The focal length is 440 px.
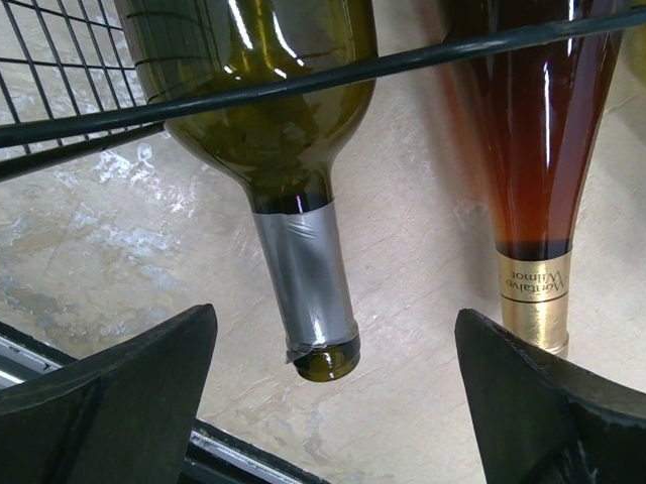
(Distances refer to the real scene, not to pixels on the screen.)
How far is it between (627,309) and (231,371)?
0.226 m

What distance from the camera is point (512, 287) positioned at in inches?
7.00

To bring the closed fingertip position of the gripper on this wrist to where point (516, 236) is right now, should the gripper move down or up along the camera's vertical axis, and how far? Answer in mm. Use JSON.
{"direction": "up", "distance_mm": 27}

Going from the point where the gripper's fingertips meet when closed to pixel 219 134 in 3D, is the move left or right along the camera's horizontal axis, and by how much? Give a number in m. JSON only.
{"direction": "left", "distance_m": 0.034}

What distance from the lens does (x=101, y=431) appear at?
3.32 inches

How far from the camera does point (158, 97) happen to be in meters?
0.127

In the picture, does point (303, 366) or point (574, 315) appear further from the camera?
point (574, 315)

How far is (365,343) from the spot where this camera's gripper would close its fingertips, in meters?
0.094

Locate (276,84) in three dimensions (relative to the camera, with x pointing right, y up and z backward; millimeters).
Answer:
(-9, 30, -83)

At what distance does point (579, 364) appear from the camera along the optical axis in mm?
247

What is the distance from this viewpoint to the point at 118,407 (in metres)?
0.090

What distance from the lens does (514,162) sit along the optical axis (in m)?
0.151

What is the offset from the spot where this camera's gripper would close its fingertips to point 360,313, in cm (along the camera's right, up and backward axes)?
(1.6, -1.2, -8.1)

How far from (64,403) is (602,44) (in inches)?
6.64

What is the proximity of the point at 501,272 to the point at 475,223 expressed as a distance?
0.040 meters

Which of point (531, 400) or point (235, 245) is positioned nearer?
point (531, 400)

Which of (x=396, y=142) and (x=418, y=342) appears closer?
(x=396, y=142)

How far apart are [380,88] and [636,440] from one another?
0.168 metres

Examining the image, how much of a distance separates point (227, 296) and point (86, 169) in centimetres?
8.5

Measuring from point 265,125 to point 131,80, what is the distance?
0.313 ft

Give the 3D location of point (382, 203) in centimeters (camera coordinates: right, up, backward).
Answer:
(2.9, 1.9, -20.9)

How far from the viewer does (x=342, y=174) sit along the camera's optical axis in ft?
0.670

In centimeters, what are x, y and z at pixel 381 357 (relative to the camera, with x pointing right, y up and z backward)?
(3.2, -6.4, -23.9)

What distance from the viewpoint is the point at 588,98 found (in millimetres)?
137

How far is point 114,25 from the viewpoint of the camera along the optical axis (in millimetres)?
179

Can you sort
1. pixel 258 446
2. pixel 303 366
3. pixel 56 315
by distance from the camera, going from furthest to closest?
1. pixel 258 446
2. pixel 56 315
3. pixel 303 366

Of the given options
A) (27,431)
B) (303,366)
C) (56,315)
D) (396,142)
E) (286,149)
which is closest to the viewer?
(27,431)
